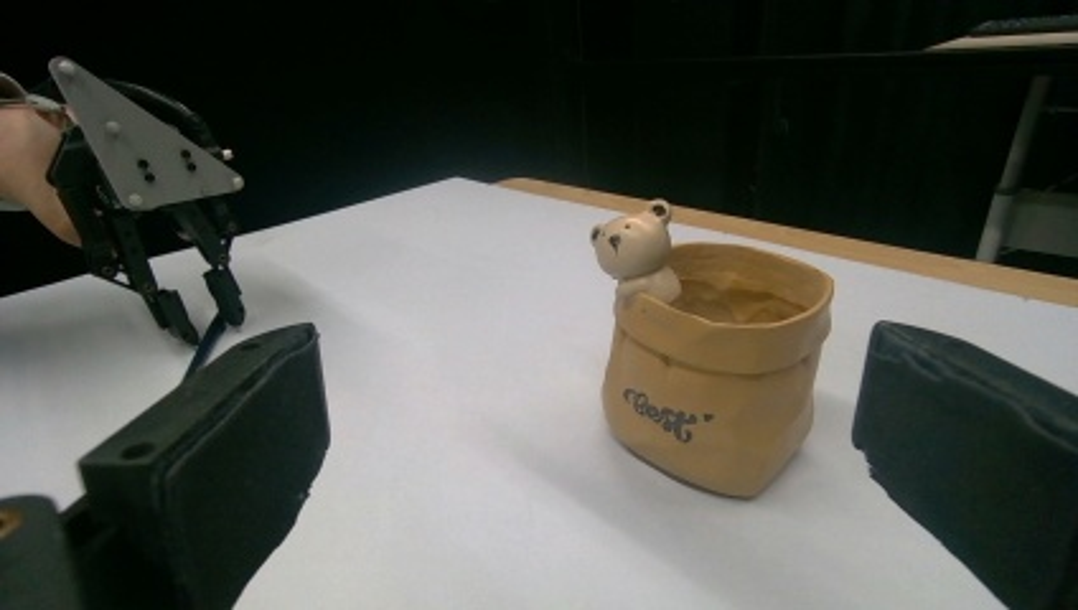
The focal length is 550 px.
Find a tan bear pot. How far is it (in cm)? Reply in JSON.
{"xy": [713, 362], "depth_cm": 18.4}
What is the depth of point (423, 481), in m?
0.23
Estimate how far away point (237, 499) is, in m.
0.07
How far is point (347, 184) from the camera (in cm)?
102.0
